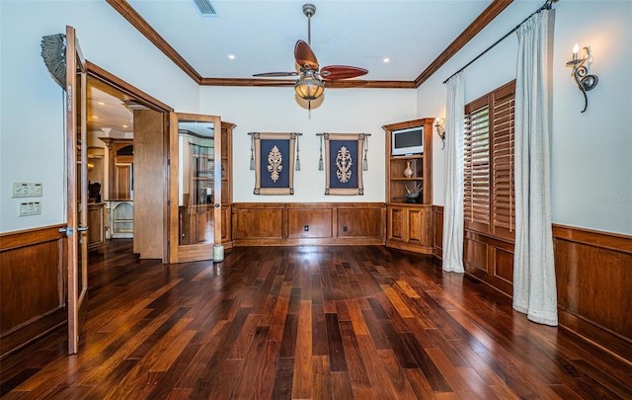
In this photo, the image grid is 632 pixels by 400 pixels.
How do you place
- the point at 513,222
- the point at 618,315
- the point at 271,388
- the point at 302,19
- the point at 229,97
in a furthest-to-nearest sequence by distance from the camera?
the point at 229,97
the point at 302,19
the point at 513,222
the point at 618,315
the point at 271,388

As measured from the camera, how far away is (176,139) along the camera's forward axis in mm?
4695

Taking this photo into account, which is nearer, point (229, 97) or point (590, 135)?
point (590, 135)

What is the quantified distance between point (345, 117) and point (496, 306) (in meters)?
4.42

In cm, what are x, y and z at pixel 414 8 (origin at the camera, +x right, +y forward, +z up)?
(120, 350, 235)

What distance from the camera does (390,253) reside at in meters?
5.41

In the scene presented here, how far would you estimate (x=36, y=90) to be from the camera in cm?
238

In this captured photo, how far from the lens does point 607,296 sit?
2191 millimetres

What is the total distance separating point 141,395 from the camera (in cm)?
173

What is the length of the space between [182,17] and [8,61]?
6.87 feet

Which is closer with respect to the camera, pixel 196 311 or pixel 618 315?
pixel 618 315

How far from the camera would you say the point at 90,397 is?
1.72 meters

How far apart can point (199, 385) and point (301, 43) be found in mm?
3110

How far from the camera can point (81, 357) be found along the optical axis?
6.97 feet

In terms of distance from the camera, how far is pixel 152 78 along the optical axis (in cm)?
417

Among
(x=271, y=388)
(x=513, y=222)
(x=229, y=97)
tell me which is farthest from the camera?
(x=229, y=97)

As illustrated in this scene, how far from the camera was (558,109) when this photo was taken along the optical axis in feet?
8.50

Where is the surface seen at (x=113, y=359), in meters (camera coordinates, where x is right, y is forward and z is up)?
(-1.50, 2.10, -1.17)

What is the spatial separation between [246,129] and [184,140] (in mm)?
1508

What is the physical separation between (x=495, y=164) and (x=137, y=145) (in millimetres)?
5385

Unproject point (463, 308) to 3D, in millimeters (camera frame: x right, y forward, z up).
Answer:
(1538, 2971, -1132)

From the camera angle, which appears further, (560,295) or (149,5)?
(149,5)

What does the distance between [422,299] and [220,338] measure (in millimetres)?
2152
